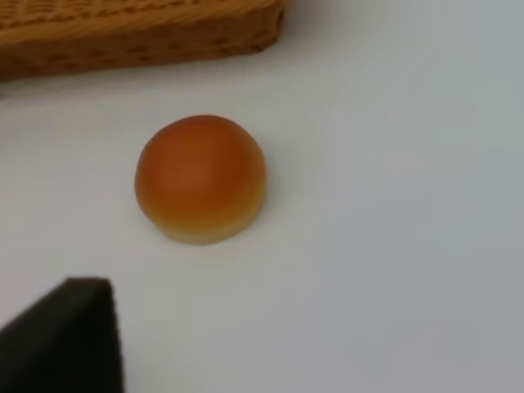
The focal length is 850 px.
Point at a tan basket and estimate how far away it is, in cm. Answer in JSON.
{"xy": [102, 41], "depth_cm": 50.7}
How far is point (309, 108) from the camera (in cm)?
50.6
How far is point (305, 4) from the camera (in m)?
0.571
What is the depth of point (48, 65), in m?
0.529
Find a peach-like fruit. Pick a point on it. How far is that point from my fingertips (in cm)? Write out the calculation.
Where the fingertips would meet: pixel (418, 315), depth ≈ 12.0 cm
Peach-like fruit: pixel (201, 177), depth ≈ 42.2 cm
Ahead = object depth - fingertip depth = 42.2 - 12.0 = 30.2 cm
Right of the fingertips ≈ -9.5 cm
Down from the fingertips ≈ 0.9 cm
Straight-line distance = √(ahead² + right² + down²) = √(30.2² + (-9.5)² + 0.9²) = 31.7 cm
